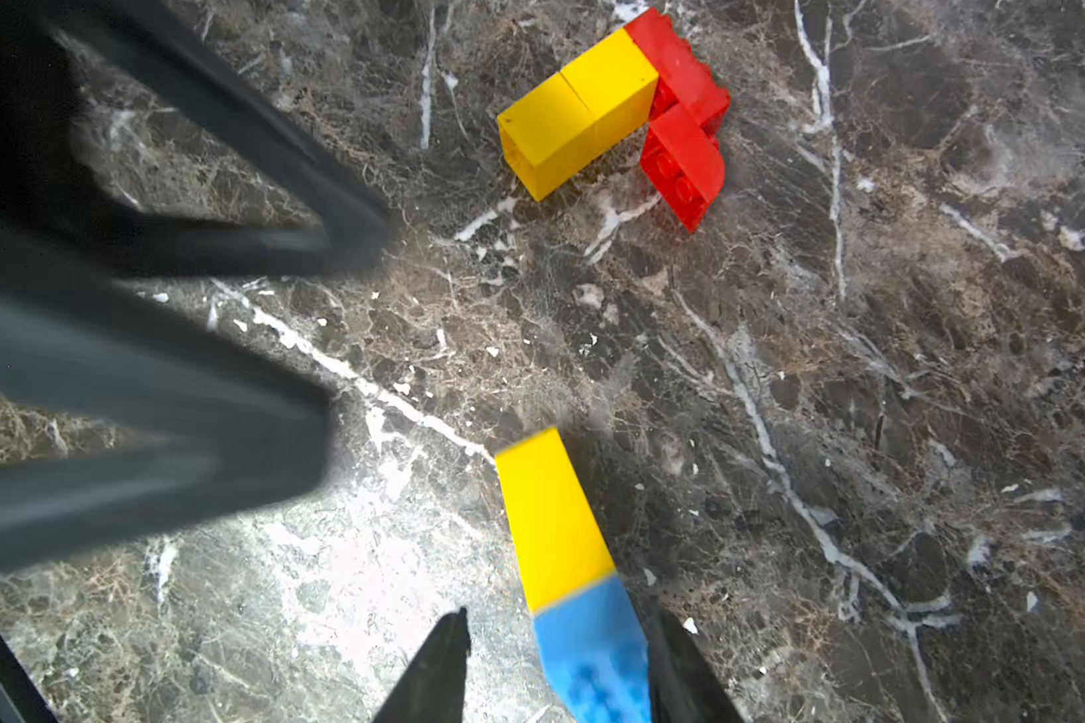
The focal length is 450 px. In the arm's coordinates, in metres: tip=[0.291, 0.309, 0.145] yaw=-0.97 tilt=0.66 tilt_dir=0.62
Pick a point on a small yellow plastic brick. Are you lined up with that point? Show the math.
Small yellow plastic brick: at (562, 552)
Where the gripper would land, going straight down: (554, 577)
Error right in the image ~ 0.003 m
Error up in the image ~ 0.006 m
Image right, in the arm's axes = (cos(yaw), sin(yaw)) = (cos(-0.97), sin(-0.97)) = (0.565, -0.825)
Image up, in the arm's axes = (-sin(yaw), cos(yaw)) = (0.825, 0.565)
Move = error right * image right + error up * image up = 0.003 * (0.565, -0.825) + 0.006 * (0.825, 0.565) = (0.007, 0.001) m
Target = tip + move = (0.291, 0.309) + (0.007, 0.001) = (0.298, 0.310) m
Length of the move = sqrt(0.007**2 + 0.001**2) = 0.007 m
Lined up (within 0.02 m)? 0.007 < 0.02, so yes
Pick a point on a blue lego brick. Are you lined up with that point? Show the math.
Blue lego brick: at (593, 646)
Where the gripper would land, going straight down: (554, 577)
Error right in the image ~ 0.012 m
Error up in the image ~ -0.014 m
Image right, in the arm's axes = (cos(yaw), sin(yaw)) = (cos(-0.97), sin(-0.97)) = (0.565, -0.825)
Image up, in the arm's axes = (-sin(yaw), cos(yaw)) = (0.825, 0.565)
Move = error right * image right + error up * image up = 0.012 * (0.565, -0.825) + (-0.014) * (0.825, 0.565) = (-0.005, -0.018) m
Target = tip + move = (0.291, 0.309) + (-0.005, -0.018) = (0.286, 0.291) m
Length of the move = sqrt((-0.005)**2 + (-0.018)**2) = 0.019 m
Lined up (within 0.02 m)? 0.019 < 0.02, so yes
